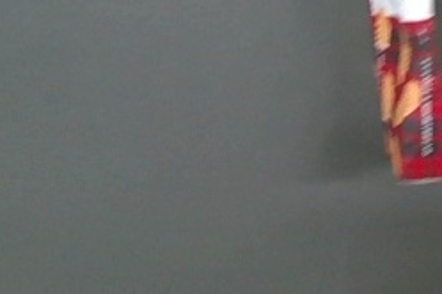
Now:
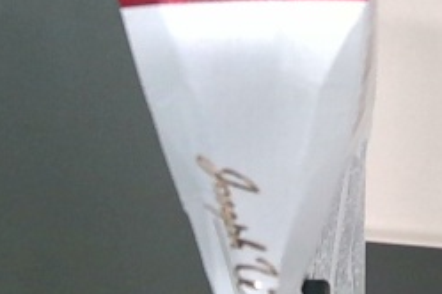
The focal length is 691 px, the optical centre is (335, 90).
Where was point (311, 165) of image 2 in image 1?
moved
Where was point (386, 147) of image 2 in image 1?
out of view
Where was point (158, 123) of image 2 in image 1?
moved
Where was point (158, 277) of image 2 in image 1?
out of view
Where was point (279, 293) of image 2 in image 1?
moved
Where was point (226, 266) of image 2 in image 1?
moved
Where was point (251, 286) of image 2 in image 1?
moved
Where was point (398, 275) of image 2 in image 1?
out of view
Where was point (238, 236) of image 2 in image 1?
moved
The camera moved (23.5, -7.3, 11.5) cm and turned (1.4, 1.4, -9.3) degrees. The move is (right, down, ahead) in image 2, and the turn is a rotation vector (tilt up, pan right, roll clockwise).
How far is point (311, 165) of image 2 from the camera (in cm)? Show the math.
In image 1: it moved, so can't triangulate
Depth by eye: about 11.5 cm
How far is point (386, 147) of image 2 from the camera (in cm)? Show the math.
In image 1: out of view, so can't triangulate
Depth by eye: about 46.4 cm
